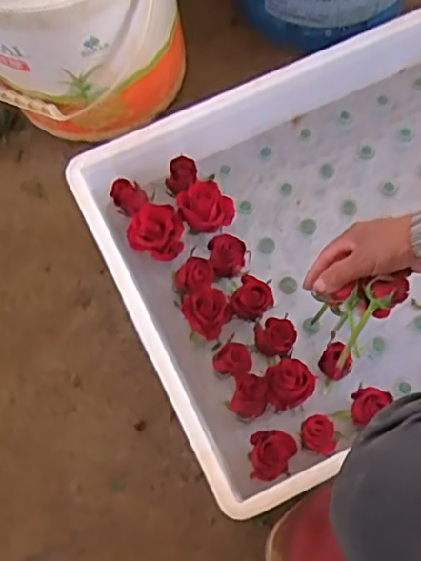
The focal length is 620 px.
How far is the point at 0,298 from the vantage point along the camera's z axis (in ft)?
2.730

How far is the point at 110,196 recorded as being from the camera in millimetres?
748

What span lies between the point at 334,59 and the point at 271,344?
36.5 centimetres

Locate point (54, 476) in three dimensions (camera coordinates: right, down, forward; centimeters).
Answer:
(-18.6, 23.9, 75.2)

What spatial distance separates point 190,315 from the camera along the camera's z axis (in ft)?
2.212

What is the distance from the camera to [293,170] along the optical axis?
0.782 meters

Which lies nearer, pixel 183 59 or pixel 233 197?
pixel 233 197

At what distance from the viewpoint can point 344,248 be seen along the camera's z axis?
1.979 feet

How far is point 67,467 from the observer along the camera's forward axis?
0.755m

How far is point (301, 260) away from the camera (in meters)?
0.731

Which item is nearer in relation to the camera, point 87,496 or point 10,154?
point 87,496

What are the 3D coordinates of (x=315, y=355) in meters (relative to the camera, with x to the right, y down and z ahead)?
(0.116, 0.084, 0.666)

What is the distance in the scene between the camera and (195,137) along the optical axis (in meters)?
0.753

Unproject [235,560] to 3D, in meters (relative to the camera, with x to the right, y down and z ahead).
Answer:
(0.030, 0.328, 0.695)

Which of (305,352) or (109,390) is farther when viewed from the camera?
(109,390)

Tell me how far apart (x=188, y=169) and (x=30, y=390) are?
12.86 inches

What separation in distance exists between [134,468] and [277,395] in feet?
0.732

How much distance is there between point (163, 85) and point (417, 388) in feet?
1.749

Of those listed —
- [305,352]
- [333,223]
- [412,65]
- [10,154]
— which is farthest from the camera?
[10,154]

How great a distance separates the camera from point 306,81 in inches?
30.30

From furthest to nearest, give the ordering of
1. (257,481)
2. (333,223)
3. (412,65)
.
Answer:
(412,65) → (333,223) → (257,481)

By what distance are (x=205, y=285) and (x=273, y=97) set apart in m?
0.255

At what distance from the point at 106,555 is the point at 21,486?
0.436 ft
